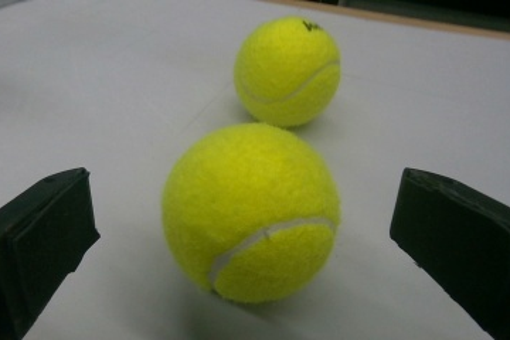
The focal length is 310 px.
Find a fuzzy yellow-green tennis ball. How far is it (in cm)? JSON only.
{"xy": [251, 201], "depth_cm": 8.9}
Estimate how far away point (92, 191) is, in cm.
17.0
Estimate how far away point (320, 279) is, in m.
0.136
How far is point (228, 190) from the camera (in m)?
0.091
